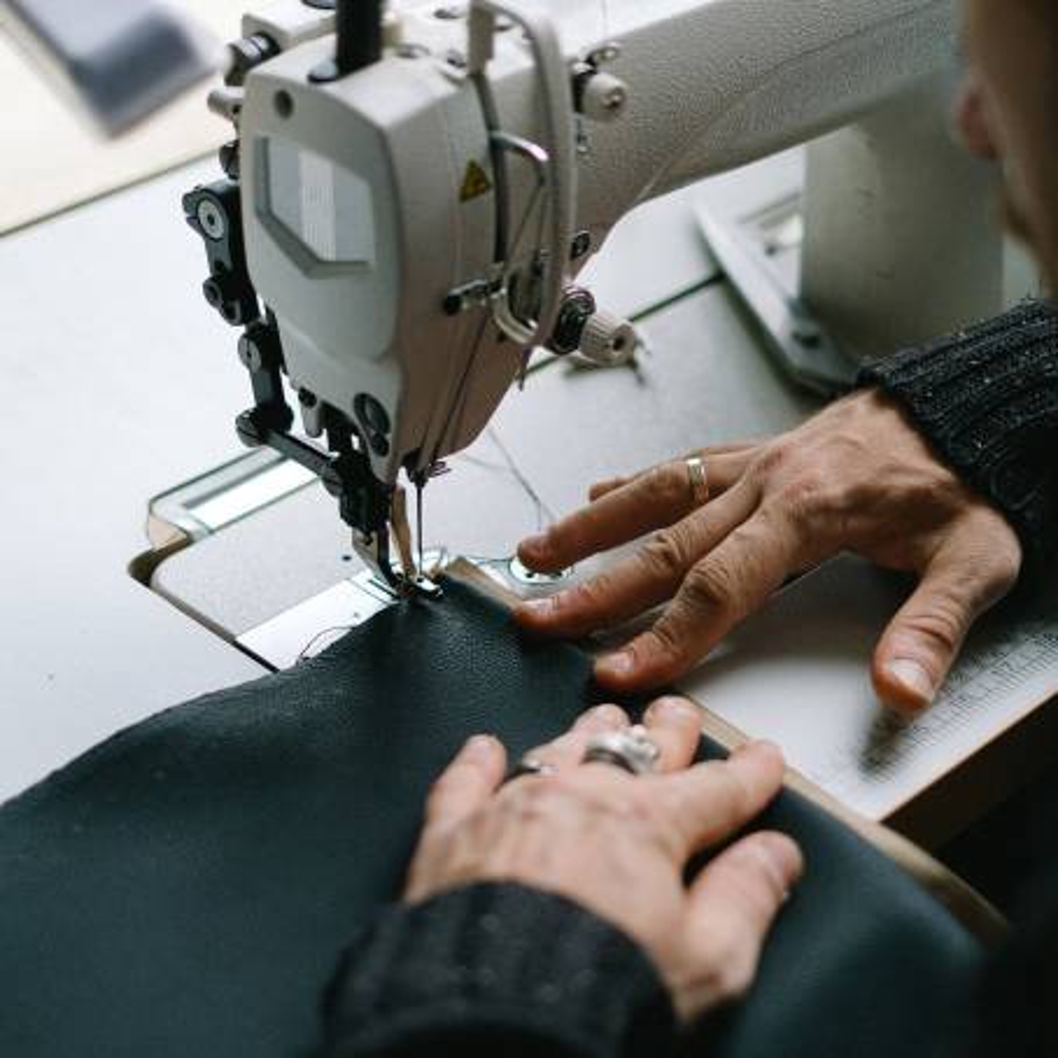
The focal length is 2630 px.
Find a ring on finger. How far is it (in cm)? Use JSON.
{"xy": [623, 751], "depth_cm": 75.8}
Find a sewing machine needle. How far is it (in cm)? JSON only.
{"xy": [418, 520], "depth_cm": 86.4}
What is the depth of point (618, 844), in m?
0.712
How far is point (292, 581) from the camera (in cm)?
90.3
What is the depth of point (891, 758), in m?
0.798
